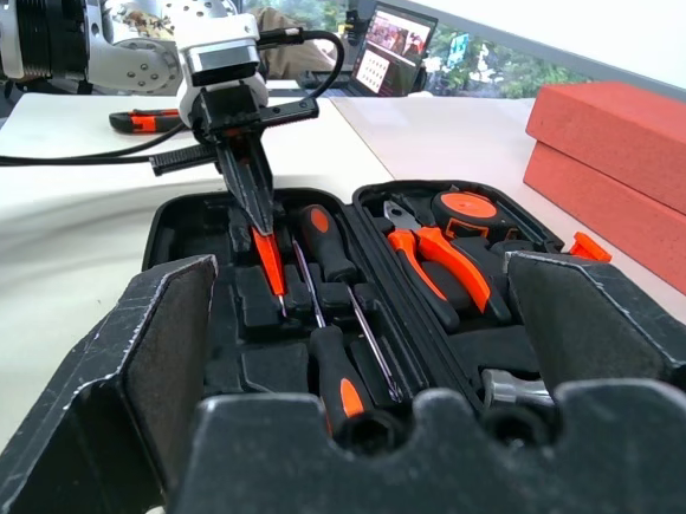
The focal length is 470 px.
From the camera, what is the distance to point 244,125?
30.2cm

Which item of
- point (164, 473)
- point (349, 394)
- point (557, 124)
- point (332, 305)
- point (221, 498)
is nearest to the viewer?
point (221, 498)

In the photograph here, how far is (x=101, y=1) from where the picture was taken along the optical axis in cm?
30.4

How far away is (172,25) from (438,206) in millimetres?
238

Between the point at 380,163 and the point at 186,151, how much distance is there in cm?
24.9

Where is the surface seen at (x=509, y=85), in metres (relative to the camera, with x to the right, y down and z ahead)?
(0.337, -0.349, 0.951)

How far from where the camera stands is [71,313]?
27.8 cm

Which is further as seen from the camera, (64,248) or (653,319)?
(64,248)

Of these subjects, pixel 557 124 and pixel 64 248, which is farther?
pixel 557 124

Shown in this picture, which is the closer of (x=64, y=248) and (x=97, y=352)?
(x=97, y=352)

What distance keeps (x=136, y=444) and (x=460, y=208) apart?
0.35 meters

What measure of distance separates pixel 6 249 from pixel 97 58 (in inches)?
5.78

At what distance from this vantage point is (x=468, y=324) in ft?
0.94

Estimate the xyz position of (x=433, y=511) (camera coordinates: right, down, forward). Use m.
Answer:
(0.007, 0.021, 0.039)

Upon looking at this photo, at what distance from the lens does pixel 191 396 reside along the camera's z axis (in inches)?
2.99

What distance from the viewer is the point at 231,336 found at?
27.1 centimetres

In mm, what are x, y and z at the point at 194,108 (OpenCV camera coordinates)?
(-98, -99, 306)

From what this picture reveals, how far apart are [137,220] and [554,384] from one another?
0.35m

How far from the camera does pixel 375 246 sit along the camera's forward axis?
1.080 feet

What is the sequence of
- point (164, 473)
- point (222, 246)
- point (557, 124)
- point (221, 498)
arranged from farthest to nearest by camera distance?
point (557, 124)
point (222, 246)
point (164, 473)
point (221, 498)

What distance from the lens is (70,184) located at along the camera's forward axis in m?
0.40

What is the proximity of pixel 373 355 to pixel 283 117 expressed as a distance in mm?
171

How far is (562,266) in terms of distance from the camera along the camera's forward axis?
0.08 meters
